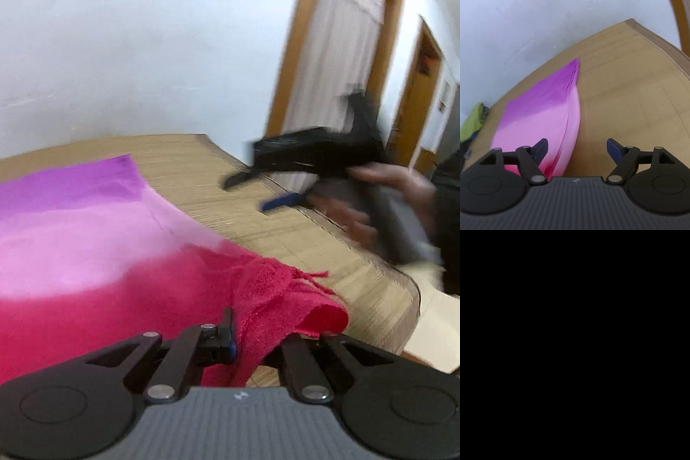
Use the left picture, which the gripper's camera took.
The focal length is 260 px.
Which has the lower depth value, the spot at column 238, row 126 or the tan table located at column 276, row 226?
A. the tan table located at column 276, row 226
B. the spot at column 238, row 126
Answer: A
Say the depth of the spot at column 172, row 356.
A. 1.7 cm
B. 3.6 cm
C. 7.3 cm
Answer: C
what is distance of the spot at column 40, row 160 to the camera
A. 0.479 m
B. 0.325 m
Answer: A
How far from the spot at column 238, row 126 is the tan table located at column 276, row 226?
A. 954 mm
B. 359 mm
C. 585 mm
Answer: C
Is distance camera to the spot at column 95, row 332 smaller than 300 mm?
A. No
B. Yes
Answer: B
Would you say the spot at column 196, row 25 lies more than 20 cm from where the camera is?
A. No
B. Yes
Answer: B
